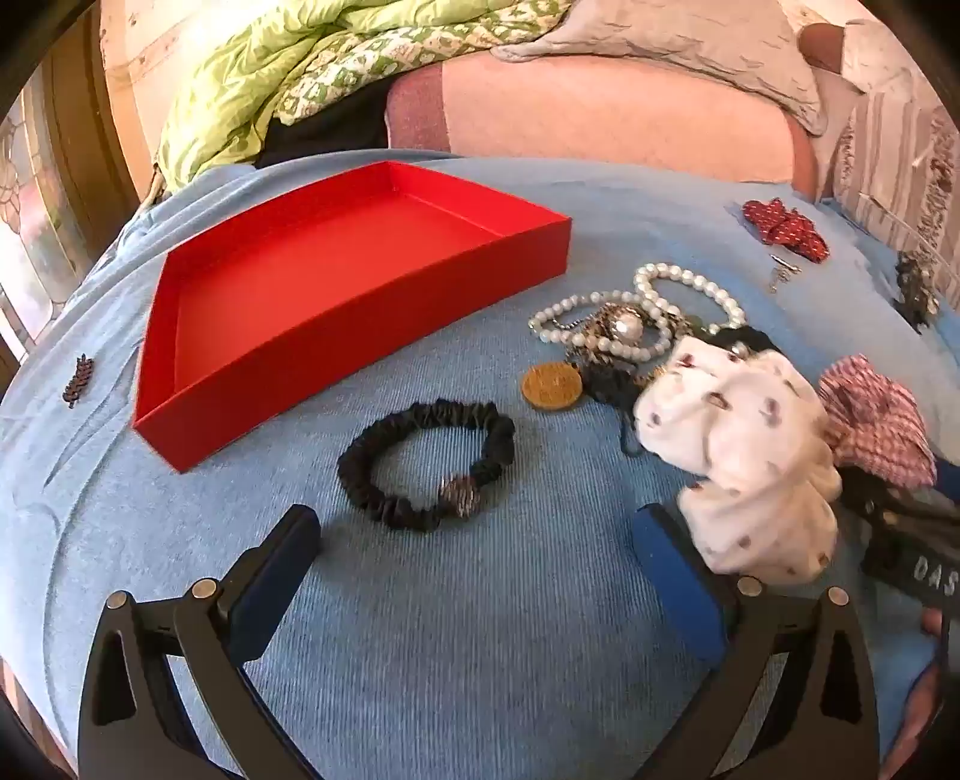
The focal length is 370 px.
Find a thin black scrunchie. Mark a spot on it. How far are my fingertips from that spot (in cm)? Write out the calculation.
Where the fingertips would meet: at (476, 497), depth ≈ 13.1 cm
Thin black scrunchie: at (458, 499), depth ≈ 10.8 cm
Ahead = object depth - fingertip depth = 10.8 - 13.1 = -2.3 cm
Right of the fingertips ≈ -0.5 cm
Down from the fingertips ≈ -0.5 cm
Distance = sqrt(ahead^2 + right^2 + down^2) = sqrt((-2.3)^2 + (-0.5)^2 + (-0.5)^2) = 2.4 cm
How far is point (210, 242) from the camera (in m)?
0.24
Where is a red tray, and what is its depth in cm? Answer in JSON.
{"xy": [345, 269], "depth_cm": 21.7}
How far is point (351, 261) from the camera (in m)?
0.22
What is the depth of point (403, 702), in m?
0.07
